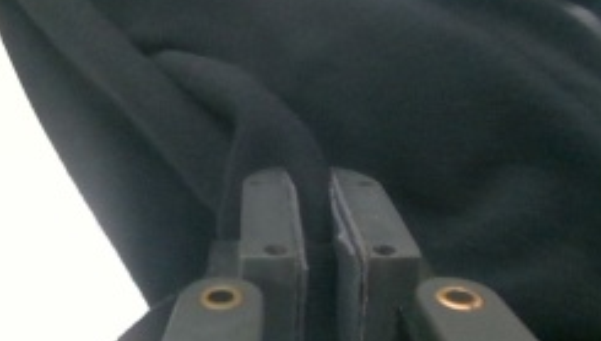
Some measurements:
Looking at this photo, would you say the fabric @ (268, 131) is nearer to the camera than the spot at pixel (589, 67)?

yes

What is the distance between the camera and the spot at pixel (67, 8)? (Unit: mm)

The spot at pixel (67, 8) sits about 163 millimeters away.

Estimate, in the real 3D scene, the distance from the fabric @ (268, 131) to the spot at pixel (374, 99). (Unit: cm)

Close to 3.5 centimeters.

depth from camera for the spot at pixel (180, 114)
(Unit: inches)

It's roughly 5.6 inches from the lens.

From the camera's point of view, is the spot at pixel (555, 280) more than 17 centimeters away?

no

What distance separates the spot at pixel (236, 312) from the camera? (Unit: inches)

The spot at pixel (236, 312) sits about 2.6 inches away.

